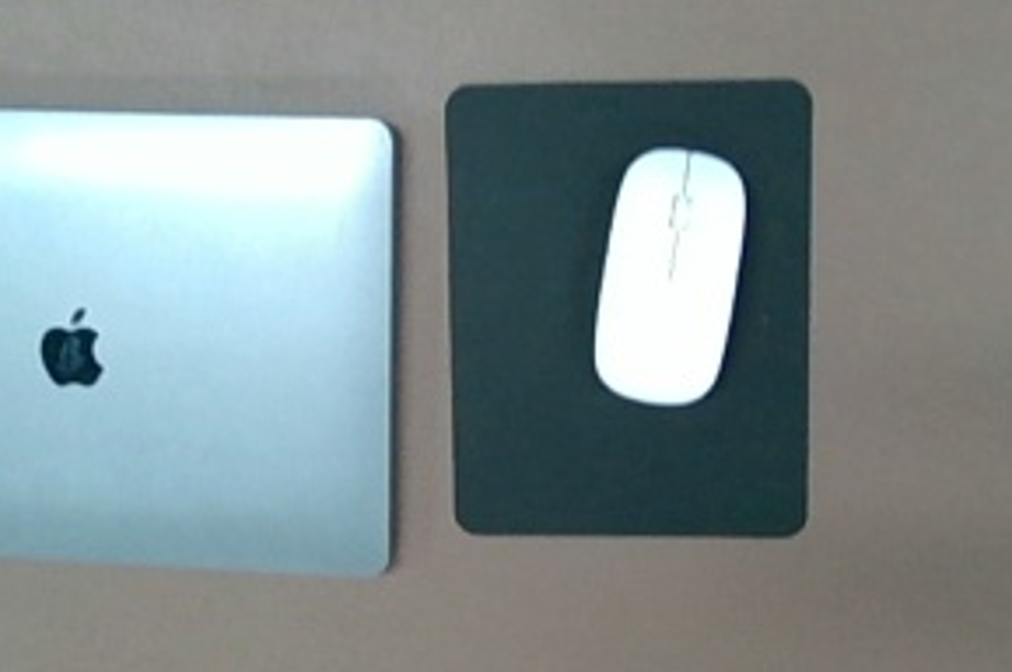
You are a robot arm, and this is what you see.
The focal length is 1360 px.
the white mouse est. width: 0.056m
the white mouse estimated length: 0.112m
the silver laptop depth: 0.630m
